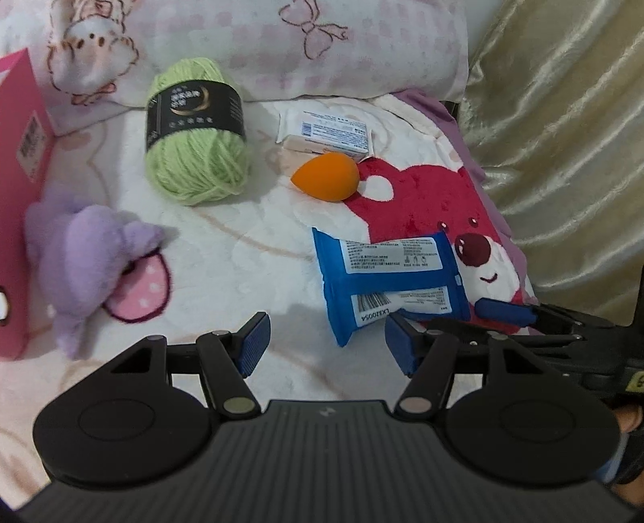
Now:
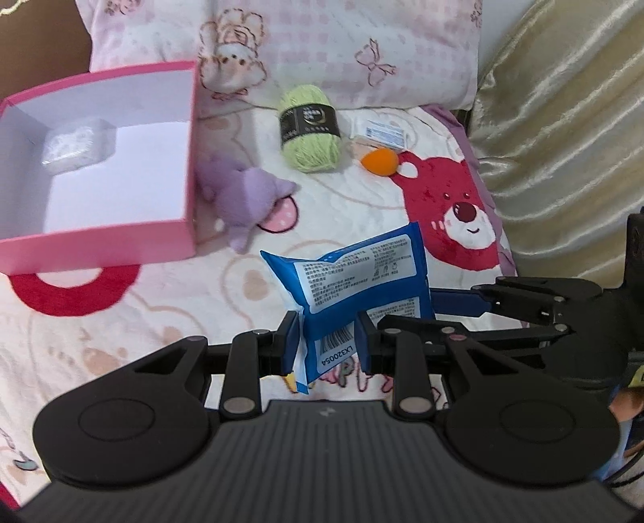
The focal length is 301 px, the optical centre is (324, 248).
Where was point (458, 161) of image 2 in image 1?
[454, 170]
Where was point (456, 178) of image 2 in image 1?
[455, 195]
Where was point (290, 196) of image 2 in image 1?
[158, 252]
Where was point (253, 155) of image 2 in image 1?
[112, 185]
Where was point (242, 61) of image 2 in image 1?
[101, 41]
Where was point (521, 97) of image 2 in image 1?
[518, 89]
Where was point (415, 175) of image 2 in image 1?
[389, 196]
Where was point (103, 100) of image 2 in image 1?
out of view
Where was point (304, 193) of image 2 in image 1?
[183, 244]
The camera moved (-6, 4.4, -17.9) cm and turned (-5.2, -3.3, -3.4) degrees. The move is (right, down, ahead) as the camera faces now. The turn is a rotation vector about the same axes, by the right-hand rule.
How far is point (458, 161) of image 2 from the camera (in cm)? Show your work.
Same point in image 1: (454, 170)
Lens distortion: too large to triangulate
Depth ≈ 48.3 cm
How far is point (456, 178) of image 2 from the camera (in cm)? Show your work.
Same point in image 1: (455, 195)
Lens distortion: too large to triangulate
Depth ≈ 46.7 cm
